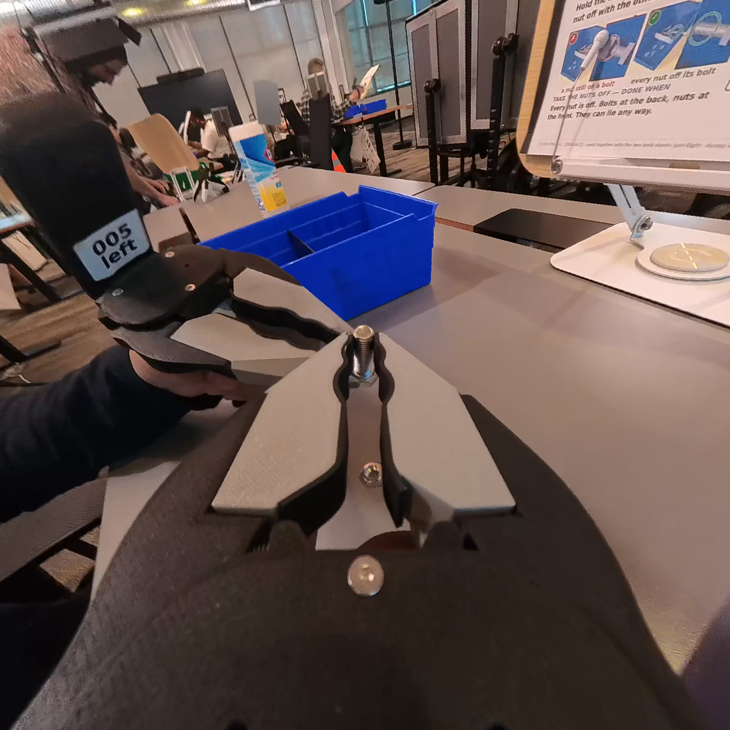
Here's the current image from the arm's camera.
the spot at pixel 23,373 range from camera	2186mm.
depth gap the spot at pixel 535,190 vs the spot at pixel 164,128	1220mm.
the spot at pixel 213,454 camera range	75mm.
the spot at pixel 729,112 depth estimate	209mm.
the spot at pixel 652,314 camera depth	297mm.
